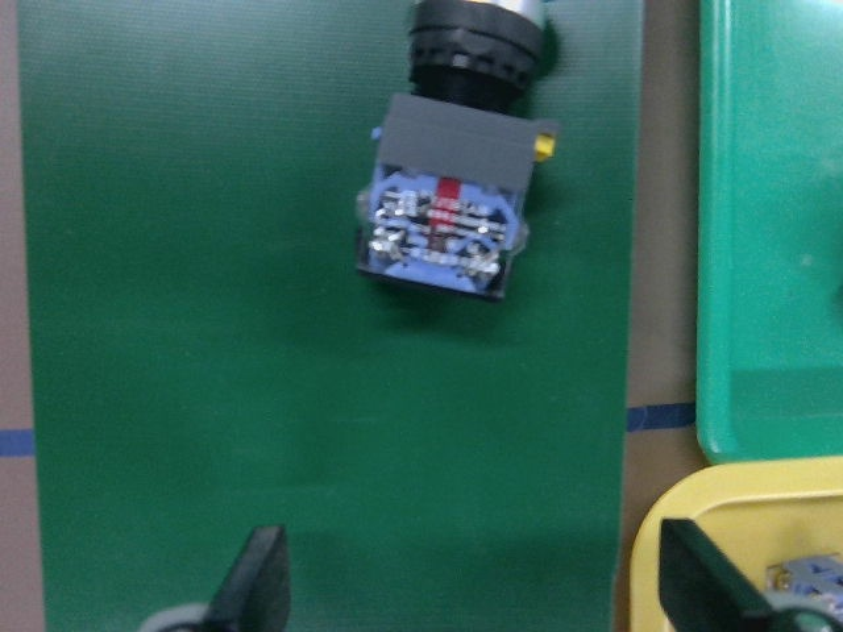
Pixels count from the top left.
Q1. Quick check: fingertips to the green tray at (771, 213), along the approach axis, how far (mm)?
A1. Around 84 mm.

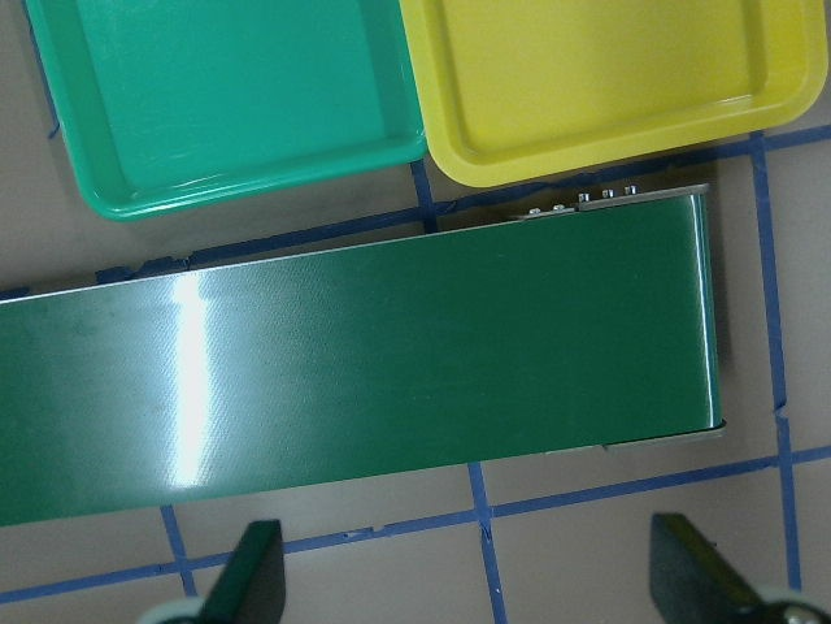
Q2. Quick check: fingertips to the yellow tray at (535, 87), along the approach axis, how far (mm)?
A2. Around 282 mm.

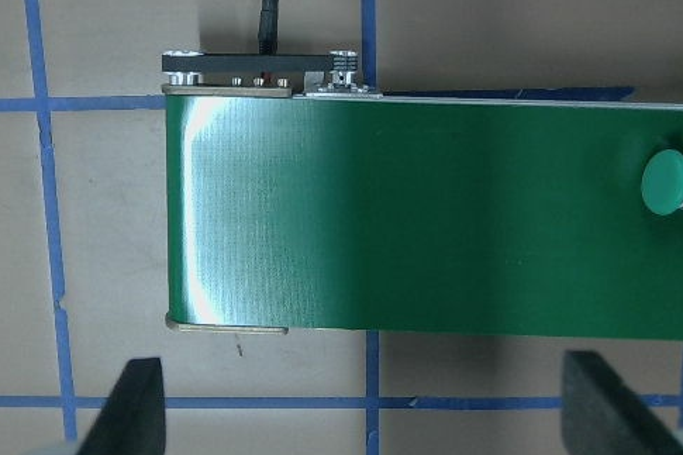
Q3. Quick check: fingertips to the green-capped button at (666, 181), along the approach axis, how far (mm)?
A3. Around 227 mm.

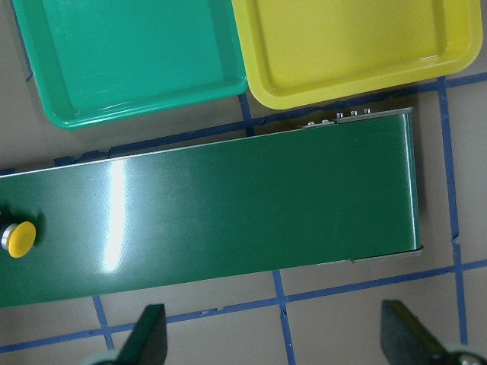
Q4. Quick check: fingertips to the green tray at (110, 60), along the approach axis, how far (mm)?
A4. Around 283 mm.

